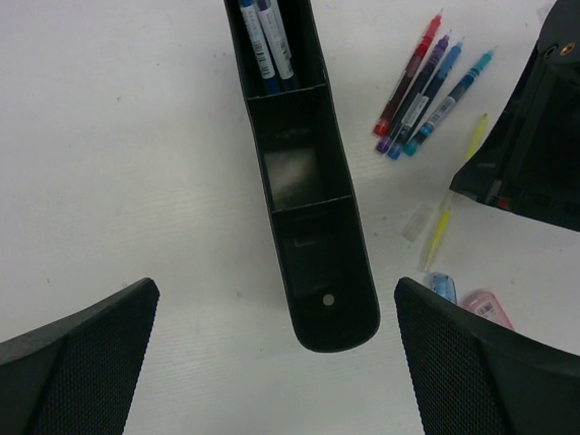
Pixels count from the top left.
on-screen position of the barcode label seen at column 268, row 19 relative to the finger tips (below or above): Above.
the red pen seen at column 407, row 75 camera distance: 33.1 cm.
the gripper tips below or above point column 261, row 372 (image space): Above.
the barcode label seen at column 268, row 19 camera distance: 24.8 cm.
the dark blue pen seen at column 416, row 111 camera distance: 32.9 cm.
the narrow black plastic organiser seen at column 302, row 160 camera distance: 32.7 cm.
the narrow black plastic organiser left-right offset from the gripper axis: 1.6 cm right.
